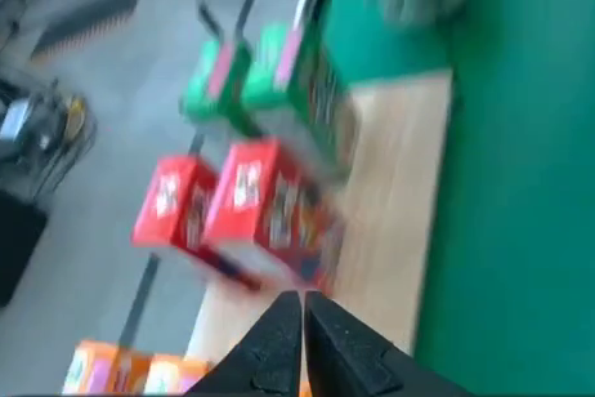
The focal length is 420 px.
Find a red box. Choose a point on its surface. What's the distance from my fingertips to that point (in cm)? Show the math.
Where the fingertips would meet: pixel (302, 309), depth ≈ 11.0 cm
Red box: pixel (273, 219), depth ≈ 26.2 cm
Forward = object depth - fingertip depth = 26.2 - 11.0 = 15.2 cm
Right of the fingertips ≈ -0.4 cm
Down from the fingertips ≈ -2.9 cm
Total distance = sqrt(forward^2 + right^2 + down^2) = sqrt(15.2^2 + (-0.4)^2 + (-2.9)^2) = 15.5 cm
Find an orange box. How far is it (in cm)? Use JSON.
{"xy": [110, 367], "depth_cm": 25.6}
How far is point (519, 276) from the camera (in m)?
0.309
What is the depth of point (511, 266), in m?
0.315
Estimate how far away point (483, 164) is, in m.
0.360
